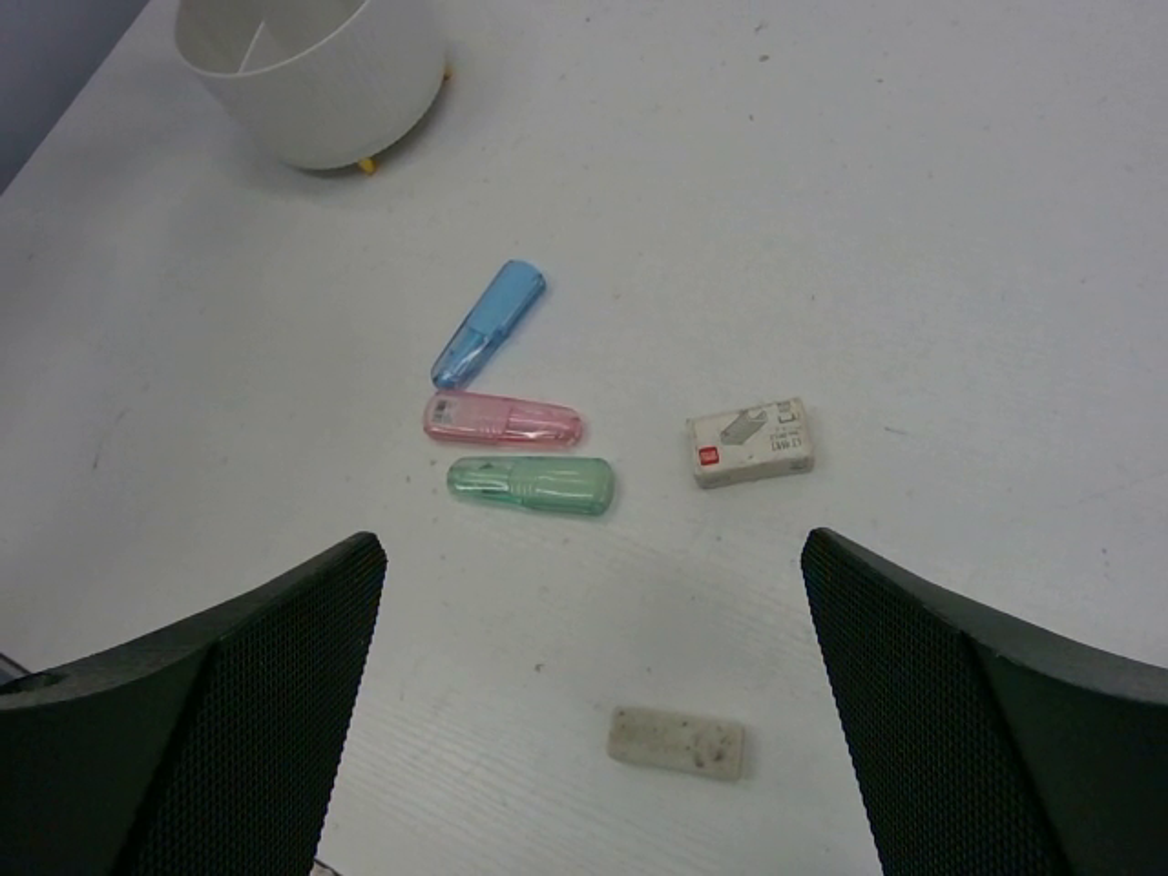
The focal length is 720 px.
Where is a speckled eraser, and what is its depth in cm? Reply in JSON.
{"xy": [676, 741], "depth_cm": 29.0}
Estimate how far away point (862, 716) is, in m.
0.119
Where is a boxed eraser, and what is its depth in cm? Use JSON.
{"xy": [749, 444], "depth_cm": 32.5}
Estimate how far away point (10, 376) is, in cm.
49.1
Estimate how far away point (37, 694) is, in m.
0.072
